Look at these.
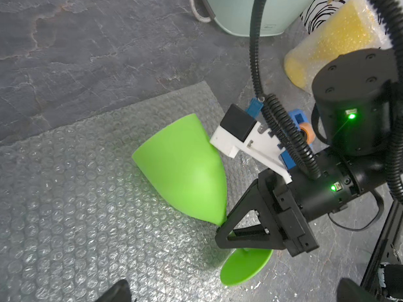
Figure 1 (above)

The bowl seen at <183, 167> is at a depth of 8 in.
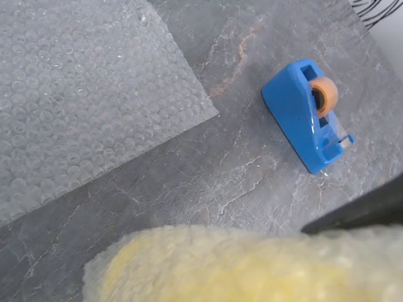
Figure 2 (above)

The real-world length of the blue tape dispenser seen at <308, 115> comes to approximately 5 in.
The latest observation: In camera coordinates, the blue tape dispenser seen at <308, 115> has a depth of 13 in.
